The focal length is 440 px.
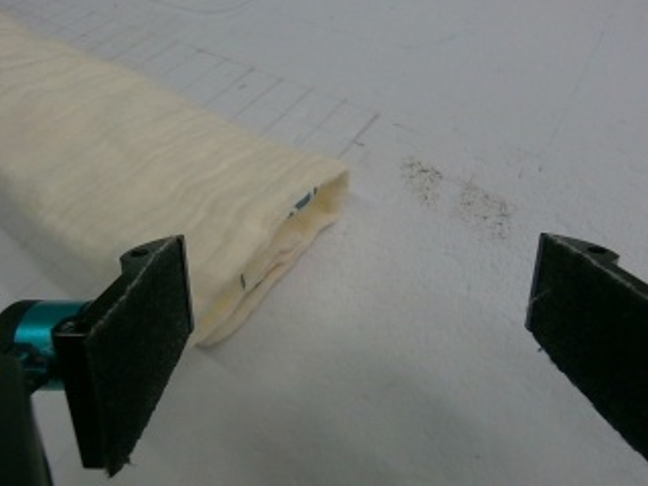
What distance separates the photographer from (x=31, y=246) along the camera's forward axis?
170mm

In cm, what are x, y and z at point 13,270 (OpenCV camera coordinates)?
(-11.8, 1.0, 16.3)

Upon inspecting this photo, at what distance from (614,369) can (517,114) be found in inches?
6.45

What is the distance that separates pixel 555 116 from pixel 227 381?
0.619ft

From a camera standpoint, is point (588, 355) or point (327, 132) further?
point (327, 132)

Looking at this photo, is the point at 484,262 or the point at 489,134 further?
the point at 489,134

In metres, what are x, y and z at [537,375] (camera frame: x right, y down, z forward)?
(0.065, 0.040, 0.135)

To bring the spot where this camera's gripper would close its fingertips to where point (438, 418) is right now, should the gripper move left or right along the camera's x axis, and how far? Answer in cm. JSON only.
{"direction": "right", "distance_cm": 2.7}

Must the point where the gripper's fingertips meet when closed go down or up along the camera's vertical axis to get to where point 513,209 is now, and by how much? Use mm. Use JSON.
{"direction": "up", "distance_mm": 22}

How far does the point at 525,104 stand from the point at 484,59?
4.1 centimetres

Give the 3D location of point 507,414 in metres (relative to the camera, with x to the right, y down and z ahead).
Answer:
(0.053, 0.050, 0.128)

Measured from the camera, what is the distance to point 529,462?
12.0cm

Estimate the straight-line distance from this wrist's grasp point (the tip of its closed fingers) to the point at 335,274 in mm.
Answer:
45

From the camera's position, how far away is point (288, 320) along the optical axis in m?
0.147

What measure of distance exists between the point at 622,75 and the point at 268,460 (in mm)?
248

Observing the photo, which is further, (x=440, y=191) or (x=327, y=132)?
(x=327, y=132)

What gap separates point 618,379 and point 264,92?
198 mm

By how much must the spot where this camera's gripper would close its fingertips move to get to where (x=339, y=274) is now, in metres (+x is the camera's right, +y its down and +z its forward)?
(-0.001, 0.003, 0.045)

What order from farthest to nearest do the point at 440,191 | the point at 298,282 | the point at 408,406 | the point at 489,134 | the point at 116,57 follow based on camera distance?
the point at 116,57 → the point at 489,134 → the point at 440,191 → the point at 298,282 → the point at 408,406

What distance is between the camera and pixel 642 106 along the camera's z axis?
0.213 meters

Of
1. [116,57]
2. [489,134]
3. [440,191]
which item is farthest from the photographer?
[116,57]

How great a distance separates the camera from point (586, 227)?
6.64 inches

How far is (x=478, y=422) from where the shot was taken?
126 mm

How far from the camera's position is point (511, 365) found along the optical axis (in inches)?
5.37

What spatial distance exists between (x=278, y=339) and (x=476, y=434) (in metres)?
0.065

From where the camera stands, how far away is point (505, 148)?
19.6 cm

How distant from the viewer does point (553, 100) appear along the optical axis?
217mm
